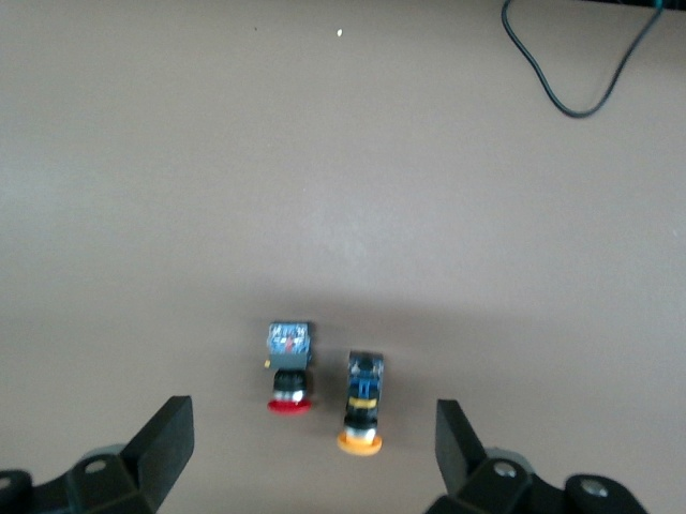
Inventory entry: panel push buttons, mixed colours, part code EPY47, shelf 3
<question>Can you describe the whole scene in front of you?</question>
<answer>Two small push-button-like parts, one with a red cap and one with a yellow-orange cap, lie on a plain light grey-beige surface. A dark cable loops down from the top right corner. Black gripper fingers reach in from the bottom left and bottom right.</answer>
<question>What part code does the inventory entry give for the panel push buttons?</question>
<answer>The part code is EPY47.</answer>
<question>Checking: how far is point [116, 60] from my camera right now? Use millimeters.</question>
<answer>The photo places point [116, 60] at a depth of 397 mm.</answer>
<question>Kindly provide the distance between the red button at [288, 371] and point [133, 344]. Use millimeters.</question>
<answer>The segment joining the red button at [288, 371] and point [133, 344] has a length of 158 mm.</answer>
<question>What depth does the camera see point [272, 390] at? Use millimeters.</question>
<answer>In this image, the depth of point [272, 390] is roughly 384 mm.</answer>
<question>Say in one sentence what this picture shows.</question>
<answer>It shows two small parts with coloured caps lying on a plain pale surface between black gripper fingers, with a dark cable at the top right.</answer>
<question>How far away from the viewer does the red button at [288, 371] sit? Use millimeters.</question>
<answer>The range from the camera to the red button at [288, 371] is 357 mm.</answer>
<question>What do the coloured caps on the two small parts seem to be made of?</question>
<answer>Plastic, by the look of it</answer>
